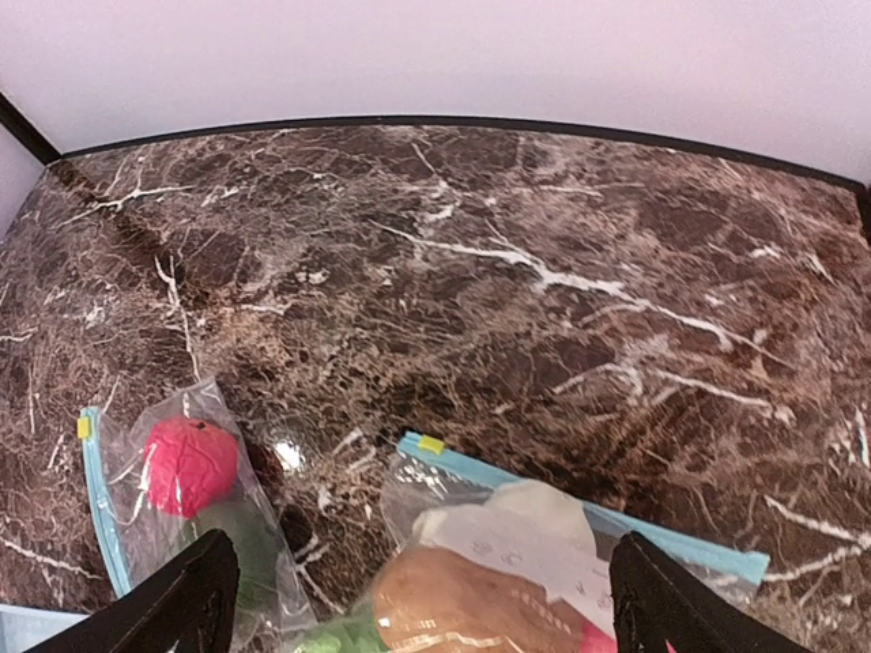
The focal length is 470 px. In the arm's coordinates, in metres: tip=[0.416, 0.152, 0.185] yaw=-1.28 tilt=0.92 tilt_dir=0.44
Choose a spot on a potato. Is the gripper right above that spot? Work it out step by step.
Potato: pixel (449, 606)
Spot straight below the gripper: (467, 553)
Error right in the image: about -0.005 m
Error up in the image: about -0.019 m
Image right, in the arm's axes = (cos(yaw), sin(yaw)) = (cos(-1.28), sin(-1.28)) = (0.287, -0.958)
Image up, in the arm's axes = (-sin(yaw), cos(yaw)) = (0.958, 0.287)
Move = error right * image right + error up * image up = -0.005 * (0.287, -0.958) + (-0.019) * (0.958, 0.287) = (-0.020, -0.001) m
Goal = tip + move = (0.416, 0.152) + (-0.020, -0.001) = (0.396, 0.151) m
Length of the move = sqrt((-0.020)^2 + (-0.001)^2) = 0.02002 m
Lined up (within 0.02 m)? 0.02002 >= 0.02, so no
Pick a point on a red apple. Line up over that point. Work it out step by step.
Red apple: pixel (191, 465)
Spot straight below the gripper: (467, 553)
Error right in the image: about -0.167 m
Error up in the image: about 0.041 m
Image right, in the arm's axes = (cos(yaw), sin(yaw)) = (cos(-1.28), sin(-1.28)) = (0.287, -0.958)
Image up, in the arm's axes = (-sin(yaw), cos(yaw)) = (0.958, 0.287)
Move = error right * image right + error up * image up = -0.167 * (0.287, -0.958) + 0.041 * (0.958, 0.287) = (-0.009, 0.172) m
Goal = tip + move = (0.416, 0.152) + (-0.009, 0.172) = (0.407, 0.324) m
Length of the move = sqrt((-0.009)^2 + 0.172^2) = 0.172 m
Lined up to begin with (within 0.02 m)? 0.172 >= 0.02, so no
